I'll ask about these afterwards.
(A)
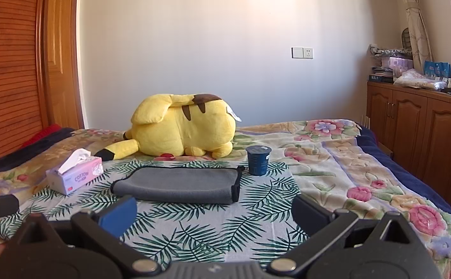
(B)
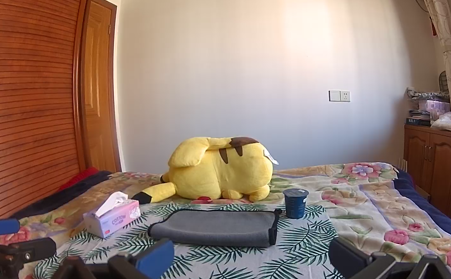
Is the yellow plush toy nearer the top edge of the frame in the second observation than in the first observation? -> No
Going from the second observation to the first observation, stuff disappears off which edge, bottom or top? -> Top
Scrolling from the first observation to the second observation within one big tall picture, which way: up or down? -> Up
